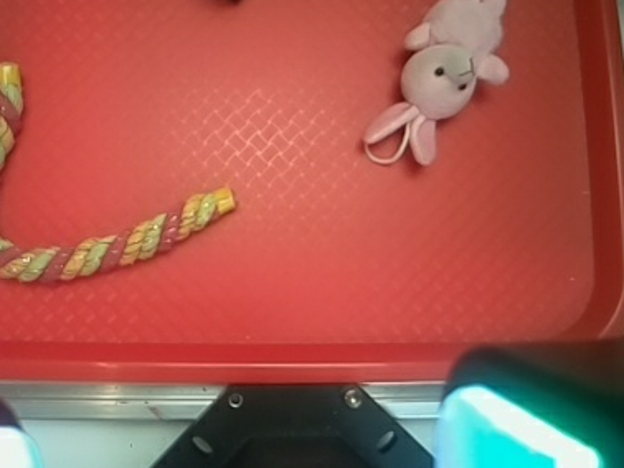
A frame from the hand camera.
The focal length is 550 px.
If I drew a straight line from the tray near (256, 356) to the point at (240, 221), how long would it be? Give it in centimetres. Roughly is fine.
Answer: 7 cm or so.
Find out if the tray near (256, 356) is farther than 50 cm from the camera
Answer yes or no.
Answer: no
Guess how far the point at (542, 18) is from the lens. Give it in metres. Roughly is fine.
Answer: About 0.32 m from the camera.
